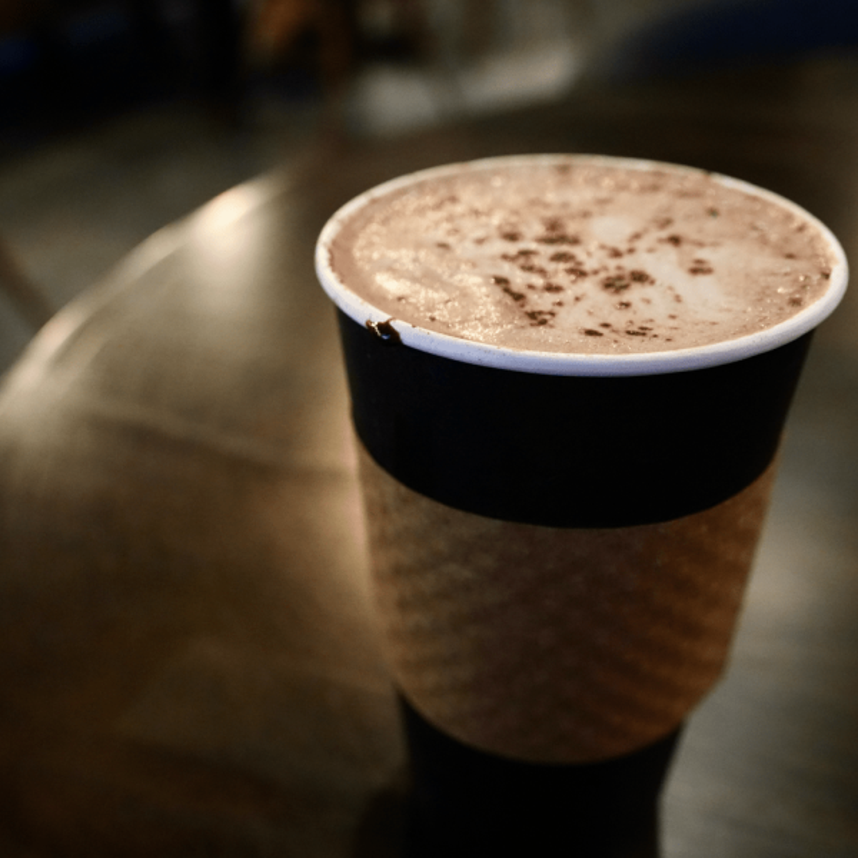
Input: The hot chocolate length in mm? Return JSON.
Output: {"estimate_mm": 102}
Input: What is the length of the white cup rim at its widest or tallest, whichever is longer in mm? Return JSON.
Output: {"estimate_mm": 83}
Input: Which is closer to the camera if you compare the cardboard cup sleeve and the white cup rim? Return JSON.
Output: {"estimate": "white cup rim"}
Input: Say the depth of the hot chocolate. Answer in mm. Return JSON.
Output: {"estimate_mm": 239}
